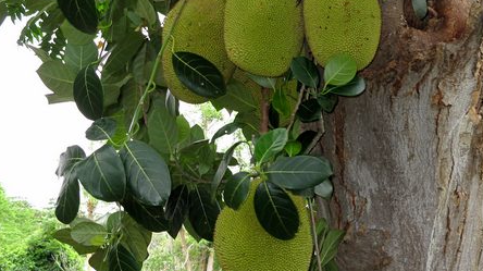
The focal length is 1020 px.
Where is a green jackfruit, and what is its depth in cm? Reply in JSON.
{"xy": [196, 35], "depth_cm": 305.8}
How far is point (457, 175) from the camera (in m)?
2.939
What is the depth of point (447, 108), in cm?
294.4
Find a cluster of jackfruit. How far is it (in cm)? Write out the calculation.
Location: (271, 22)
Endpoints: (166, 37), (378, 7)
Apparent span = √((378 - 166)² + (37 - 7)²) = 214 px
Actual span ≈ 60.5 cm
Depth = focal length · actual span / apparent span = 1020 · 60.5 / 214 = 288.4 cm
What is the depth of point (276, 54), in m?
2.941
